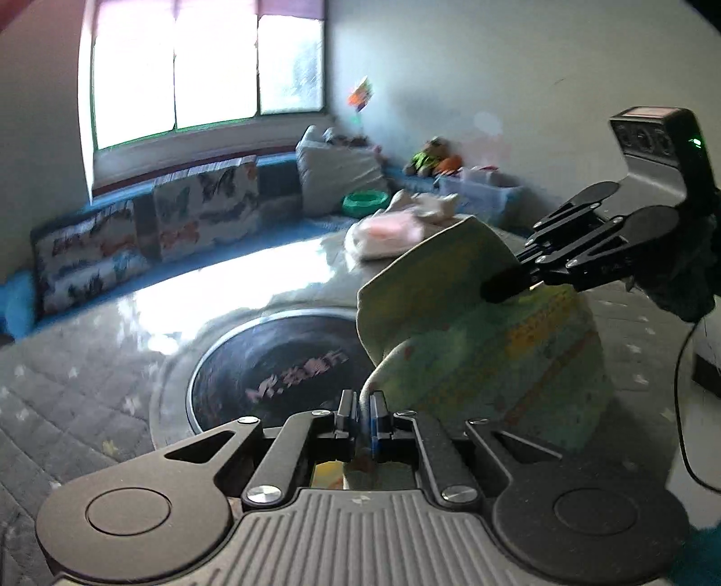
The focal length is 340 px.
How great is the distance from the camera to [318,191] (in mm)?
1932

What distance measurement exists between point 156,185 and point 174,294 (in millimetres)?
1390

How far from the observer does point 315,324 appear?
1.353 feet

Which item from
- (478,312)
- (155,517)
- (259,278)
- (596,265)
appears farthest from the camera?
(259,278)

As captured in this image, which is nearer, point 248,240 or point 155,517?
point 155,517

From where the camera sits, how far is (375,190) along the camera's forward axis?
81.05 inches

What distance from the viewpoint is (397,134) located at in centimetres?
223.1

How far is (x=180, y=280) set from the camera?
1.712 feet

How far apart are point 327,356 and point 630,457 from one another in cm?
33.3

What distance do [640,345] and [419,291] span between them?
405 mm

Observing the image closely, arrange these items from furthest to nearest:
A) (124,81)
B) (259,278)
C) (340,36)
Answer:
(340,36) → (124,81) → (259,278)

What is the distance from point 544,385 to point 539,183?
1804 mm

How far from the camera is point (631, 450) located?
222 mm

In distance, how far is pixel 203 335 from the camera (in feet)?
1.275

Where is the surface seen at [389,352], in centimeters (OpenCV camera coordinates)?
(1.5, 2.1, 19.3)

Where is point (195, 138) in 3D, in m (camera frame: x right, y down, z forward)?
(-1.261, -1.342, 2.032)

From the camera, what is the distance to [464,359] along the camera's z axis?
17.8 cm

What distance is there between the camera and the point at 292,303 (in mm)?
453

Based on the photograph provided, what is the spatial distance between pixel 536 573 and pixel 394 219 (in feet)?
1.882

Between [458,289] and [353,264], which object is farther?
[353,264]

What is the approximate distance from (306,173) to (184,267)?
3.088 feet

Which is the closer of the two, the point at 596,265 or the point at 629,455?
the point at 596,265

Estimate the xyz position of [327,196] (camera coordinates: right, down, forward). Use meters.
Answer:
(-0.218, -0.735, 1.954)
